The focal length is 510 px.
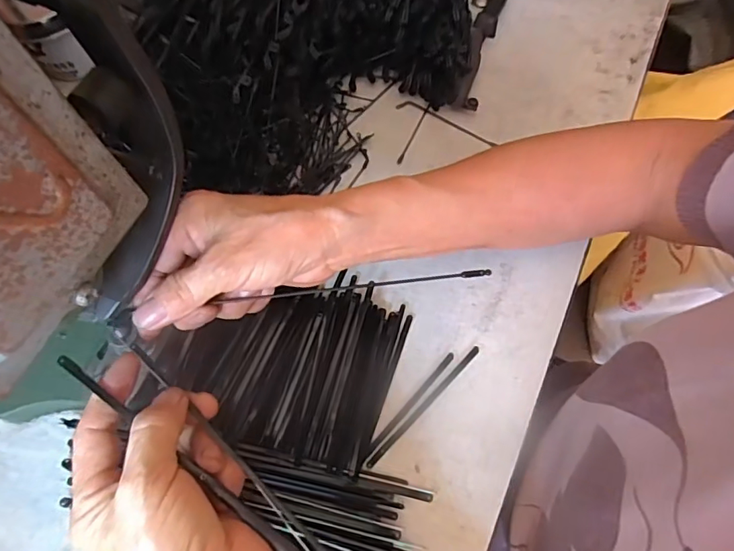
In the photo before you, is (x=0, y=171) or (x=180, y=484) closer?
(x=0, y=171)

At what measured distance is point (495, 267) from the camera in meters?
0.346

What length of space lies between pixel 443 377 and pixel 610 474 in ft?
0.361

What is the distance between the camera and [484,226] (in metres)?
0.285

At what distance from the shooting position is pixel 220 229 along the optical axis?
0.252m

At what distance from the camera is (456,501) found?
0.293 meters

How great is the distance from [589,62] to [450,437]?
32.3 centimetres

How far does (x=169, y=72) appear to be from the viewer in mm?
365

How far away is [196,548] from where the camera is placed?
0.196 metres

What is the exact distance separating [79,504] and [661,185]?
330 mm

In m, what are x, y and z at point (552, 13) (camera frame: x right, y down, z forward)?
(0.161, -0.228, 0.441)

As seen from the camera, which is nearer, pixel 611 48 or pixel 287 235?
pixel 287 235

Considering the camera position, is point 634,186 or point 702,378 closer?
point 702,378

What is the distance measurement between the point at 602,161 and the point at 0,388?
0.981 ft

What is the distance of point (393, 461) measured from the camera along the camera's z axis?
11.90 inches

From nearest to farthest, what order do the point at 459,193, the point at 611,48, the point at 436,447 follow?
the point at 459,193
the point at 436,447
the point at 611,48

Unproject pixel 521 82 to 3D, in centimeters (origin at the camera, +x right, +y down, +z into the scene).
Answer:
(12.4, -15.5, 40.8)

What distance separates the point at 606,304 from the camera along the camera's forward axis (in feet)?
3.044

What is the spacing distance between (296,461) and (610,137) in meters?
0.263

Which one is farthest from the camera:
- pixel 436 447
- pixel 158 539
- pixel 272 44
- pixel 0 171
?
pixel 272 44

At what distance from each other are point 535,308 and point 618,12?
286 millimetres

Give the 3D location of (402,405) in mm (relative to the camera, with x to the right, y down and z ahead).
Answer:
(22, 80, 314)

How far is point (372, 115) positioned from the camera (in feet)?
1.314
